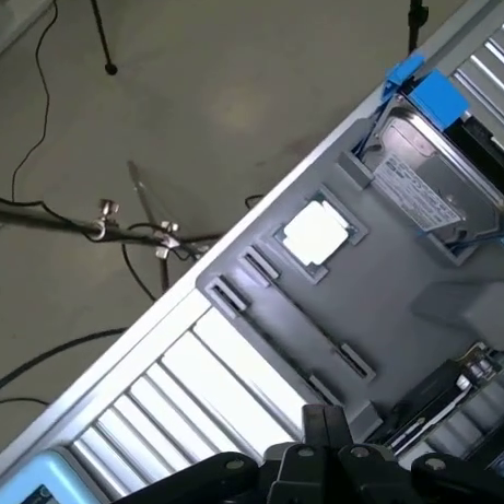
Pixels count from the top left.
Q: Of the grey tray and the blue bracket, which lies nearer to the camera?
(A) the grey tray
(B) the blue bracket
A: (B)
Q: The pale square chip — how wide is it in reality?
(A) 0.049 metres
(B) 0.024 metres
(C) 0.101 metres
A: (A)
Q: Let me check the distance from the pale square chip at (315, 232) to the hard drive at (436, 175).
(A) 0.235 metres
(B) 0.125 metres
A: (B)
